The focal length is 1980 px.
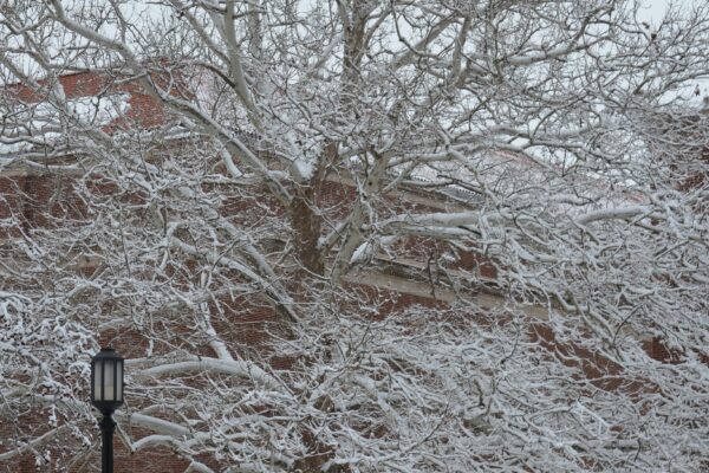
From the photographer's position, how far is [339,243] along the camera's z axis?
2475 centimetres

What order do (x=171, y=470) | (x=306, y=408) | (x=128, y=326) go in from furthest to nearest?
(x=171, y=470), (x=128, y=326), (x=306, y=408)

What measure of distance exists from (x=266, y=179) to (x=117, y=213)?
2851 millimetres

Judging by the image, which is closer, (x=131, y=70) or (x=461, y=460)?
(x=461, y=460)

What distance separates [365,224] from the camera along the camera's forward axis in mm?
22106

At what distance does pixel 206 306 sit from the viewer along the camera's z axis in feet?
64.0

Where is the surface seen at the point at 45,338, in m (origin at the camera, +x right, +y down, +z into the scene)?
(-2.53, 0.84, 16.26)

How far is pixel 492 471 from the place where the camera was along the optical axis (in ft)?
60.4

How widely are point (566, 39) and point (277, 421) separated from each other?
16.6 feet

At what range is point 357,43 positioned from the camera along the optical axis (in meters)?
21.8

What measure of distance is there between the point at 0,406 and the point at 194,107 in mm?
4665

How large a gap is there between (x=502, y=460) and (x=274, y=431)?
218 cm

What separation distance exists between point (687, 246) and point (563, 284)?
127 centimetres

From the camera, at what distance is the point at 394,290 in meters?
31.3

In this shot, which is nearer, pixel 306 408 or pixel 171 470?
pixel 306 408

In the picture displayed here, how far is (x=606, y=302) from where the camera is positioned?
19.6 meters

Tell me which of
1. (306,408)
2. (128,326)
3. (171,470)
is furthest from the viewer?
(171,470)

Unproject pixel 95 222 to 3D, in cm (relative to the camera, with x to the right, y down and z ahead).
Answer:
(-251, -13, 1919)

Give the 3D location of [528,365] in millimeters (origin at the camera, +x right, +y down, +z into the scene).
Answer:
(1771, 1315, 20160)

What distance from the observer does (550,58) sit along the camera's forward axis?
20609mm

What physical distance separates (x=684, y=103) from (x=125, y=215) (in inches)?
244

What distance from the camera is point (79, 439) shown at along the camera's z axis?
793 inches
